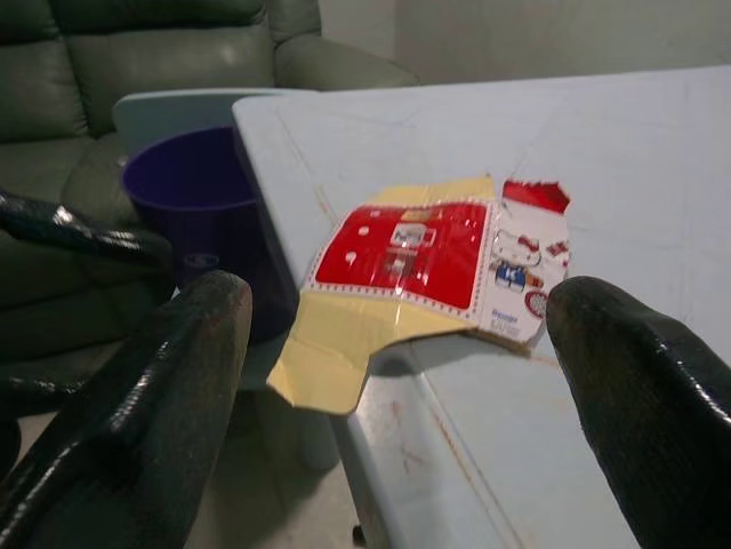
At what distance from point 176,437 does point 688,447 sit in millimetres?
69

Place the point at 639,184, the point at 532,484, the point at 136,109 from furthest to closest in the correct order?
the point at 136,109
the point at 639,184
the point at 532,484

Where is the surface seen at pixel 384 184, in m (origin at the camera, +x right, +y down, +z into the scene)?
(0.014, -0.057, 0.314)

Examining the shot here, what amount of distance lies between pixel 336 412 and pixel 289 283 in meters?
0.096

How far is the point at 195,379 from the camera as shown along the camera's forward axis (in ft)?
0.231

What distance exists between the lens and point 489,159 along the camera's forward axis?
0.352 m

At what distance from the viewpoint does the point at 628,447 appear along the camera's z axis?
0.238 feet

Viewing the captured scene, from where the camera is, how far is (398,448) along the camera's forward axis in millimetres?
159

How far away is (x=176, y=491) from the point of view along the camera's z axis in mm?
67

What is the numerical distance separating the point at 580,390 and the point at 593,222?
22.4 centimetres

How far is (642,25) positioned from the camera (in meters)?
0.857

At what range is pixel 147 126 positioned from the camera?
0.816 meters

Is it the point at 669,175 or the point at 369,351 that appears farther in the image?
the point at 669,175

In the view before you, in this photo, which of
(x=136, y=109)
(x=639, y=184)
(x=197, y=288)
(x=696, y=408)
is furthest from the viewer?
(x=136, y=109)

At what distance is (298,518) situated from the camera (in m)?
0.850

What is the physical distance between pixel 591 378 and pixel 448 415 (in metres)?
0.094

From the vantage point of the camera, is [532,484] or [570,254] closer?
[532,484]

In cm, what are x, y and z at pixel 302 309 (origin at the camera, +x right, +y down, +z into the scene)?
(-2.8, 1.8, 21.1)

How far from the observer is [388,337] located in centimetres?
19.1

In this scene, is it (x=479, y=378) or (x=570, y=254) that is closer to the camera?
(x=479, y=378)

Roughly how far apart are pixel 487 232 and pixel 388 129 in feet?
0.630

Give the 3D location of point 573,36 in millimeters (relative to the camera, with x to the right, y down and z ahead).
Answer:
(443, -490, 973)

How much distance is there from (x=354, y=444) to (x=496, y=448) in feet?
0.162
